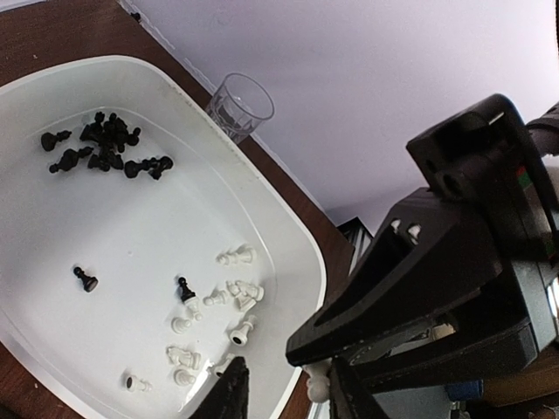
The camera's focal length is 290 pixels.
(1) camera to the point at (134, 65) longer than camera to the point at (519, 368)? True or false?
Solution: true
(2) distance camera the point at (523, 280)
Answer in centimeters.
Solution: 6.4
(3) Give me the depth of the point at (406, 38). Answer in centimeters.
Solution: 36.8
(4) So is the point at (313, 92) further from the camera than 60 cm, would you say? True or false?
Solution: false
